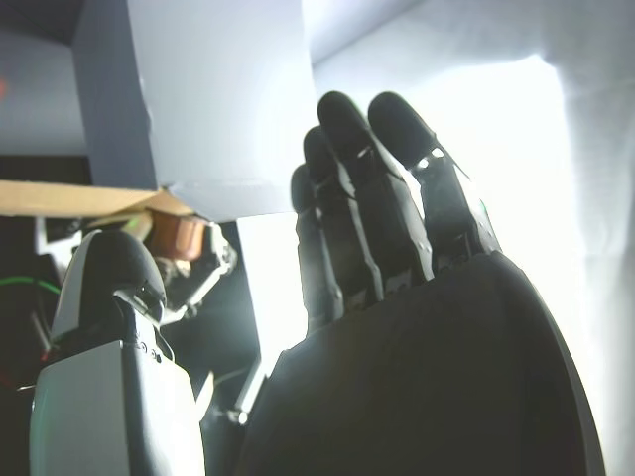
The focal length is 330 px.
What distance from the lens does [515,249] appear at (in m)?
0.285

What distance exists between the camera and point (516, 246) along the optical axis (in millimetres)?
284
